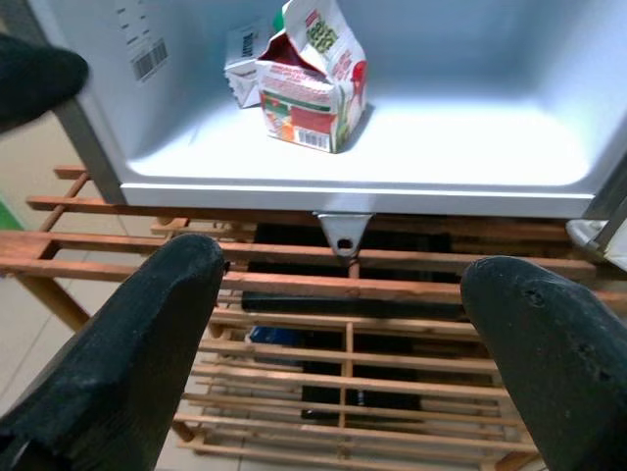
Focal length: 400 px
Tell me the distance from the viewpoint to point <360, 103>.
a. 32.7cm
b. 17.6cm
a
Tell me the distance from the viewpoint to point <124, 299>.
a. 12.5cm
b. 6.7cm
b
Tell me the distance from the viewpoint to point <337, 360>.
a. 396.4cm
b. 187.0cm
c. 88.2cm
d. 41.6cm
d
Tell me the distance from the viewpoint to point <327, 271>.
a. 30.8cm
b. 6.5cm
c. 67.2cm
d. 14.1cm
a
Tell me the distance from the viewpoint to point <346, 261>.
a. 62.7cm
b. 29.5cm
b
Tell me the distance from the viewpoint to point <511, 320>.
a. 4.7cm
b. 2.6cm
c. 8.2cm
c
